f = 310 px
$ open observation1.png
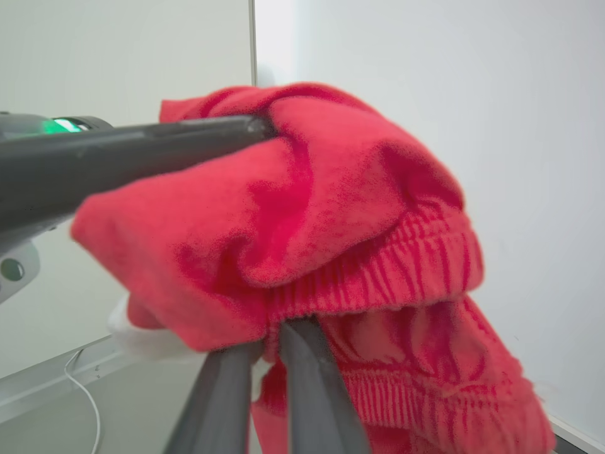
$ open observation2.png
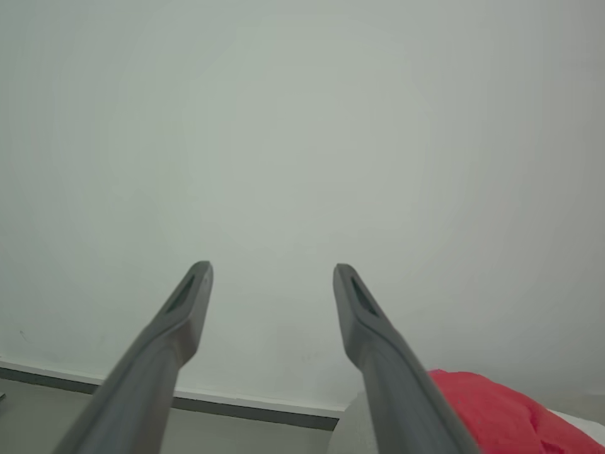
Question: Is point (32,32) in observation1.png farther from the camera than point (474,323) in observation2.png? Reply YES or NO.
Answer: NO

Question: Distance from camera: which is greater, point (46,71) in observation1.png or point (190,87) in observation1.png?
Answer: point (190,87) in observation1.png

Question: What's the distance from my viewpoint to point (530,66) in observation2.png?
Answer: 55.9 cm

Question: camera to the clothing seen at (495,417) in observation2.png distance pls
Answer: 27.6 cm

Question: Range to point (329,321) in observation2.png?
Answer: 68.4 cm

